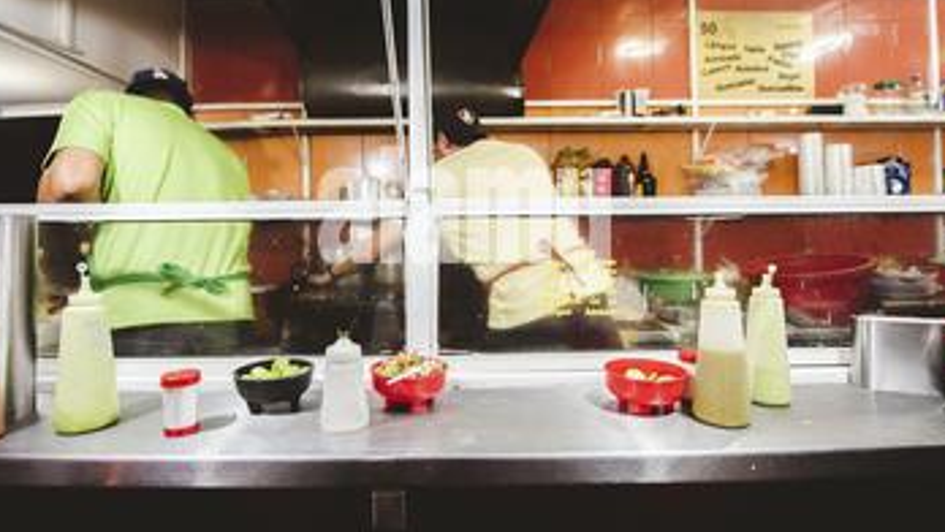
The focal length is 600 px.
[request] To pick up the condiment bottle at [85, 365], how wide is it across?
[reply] Approx. 0.07 meters
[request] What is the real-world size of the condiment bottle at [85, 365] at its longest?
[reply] Approx. 0.23 meters
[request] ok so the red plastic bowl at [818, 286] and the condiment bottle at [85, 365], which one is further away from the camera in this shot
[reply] The red plastic bowl
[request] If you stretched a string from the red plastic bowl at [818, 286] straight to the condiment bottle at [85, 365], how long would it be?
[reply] Approx. 1.68 meters
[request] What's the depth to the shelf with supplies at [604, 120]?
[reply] Approx. 2.24 meters
